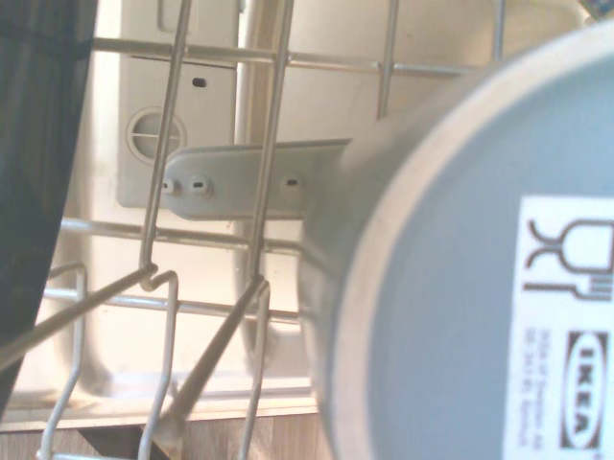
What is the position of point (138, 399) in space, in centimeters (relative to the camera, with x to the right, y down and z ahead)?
(-12.7, 11.9, 41.6)

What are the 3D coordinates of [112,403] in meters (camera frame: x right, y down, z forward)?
(-0.144, 0.121, 0.411)

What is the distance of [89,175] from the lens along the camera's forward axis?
16.05 inches

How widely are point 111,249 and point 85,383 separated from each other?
9.5 cm

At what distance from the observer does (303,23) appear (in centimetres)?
43.5

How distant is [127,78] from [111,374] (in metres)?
0.207

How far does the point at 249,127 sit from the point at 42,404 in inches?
9.46

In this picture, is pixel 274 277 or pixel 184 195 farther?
pixel 274 277

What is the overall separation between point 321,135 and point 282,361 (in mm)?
182

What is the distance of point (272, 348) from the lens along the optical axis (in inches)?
17.94

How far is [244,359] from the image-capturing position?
44.0 centimetres

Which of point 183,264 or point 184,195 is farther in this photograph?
point 183,264

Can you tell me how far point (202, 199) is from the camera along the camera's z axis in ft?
0.724

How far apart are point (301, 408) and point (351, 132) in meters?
0.224

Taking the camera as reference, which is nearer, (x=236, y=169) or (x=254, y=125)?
(x=236, y=169)

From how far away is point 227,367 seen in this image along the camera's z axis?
43.7 centimetres

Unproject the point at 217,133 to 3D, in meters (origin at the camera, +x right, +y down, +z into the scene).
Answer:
(-0.069, -0.070, 0.407)

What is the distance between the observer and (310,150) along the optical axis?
8.60 inches

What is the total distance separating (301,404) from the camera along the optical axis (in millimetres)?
456

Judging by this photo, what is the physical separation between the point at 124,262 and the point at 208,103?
128mm

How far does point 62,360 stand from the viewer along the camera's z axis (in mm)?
396
